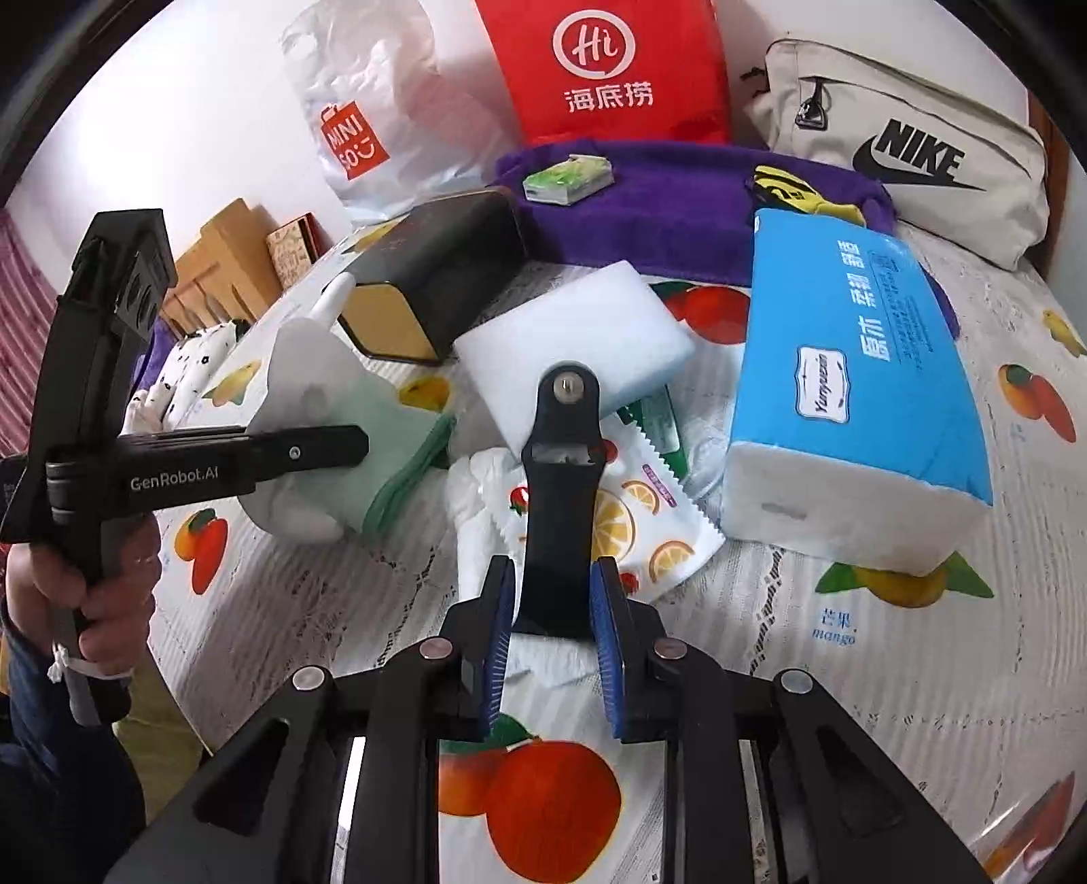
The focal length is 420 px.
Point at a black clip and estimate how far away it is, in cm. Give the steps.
Location: (560, 503)
Edges: (549, 637), (571, 363)
Apparent size = sqrt((571 - 549)**2 + (637 - 363)**2) = 275 px
Real size ~ 9.2 cm
Distance = focal length * real size / apparent size = 420 * 9.2 / 275 = 14.1 cm
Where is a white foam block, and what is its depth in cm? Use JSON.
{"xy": [571, 340], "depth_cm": 15.4}
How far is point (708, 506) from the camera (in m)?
0.146
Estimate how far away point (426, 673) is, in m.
0.069
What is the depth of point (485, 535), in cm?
14.3
